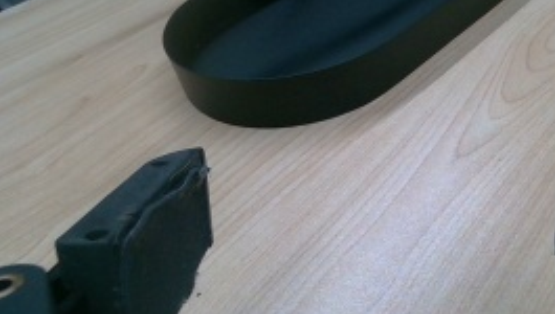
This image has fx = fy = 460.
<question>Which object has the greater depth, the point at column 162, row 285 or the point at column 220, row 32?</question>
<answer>point at column 220, row 32</answer>
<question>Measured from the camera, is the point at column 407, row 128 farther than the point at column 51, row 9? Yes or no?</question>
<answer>No</answer>
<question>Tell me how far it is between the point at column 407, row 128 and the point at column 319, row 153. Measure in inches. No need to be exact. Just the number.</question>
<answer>2</answer>
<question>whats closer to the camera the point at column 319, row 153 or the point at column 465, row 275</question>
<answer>point at column 465, row 275</answer>
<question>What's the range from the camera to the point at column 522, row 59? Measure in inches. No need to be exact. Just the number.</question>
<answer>9</answer>
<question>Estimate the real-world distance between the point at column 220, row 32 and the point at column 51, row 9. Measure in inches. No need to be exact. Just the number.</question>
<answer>9</answer>
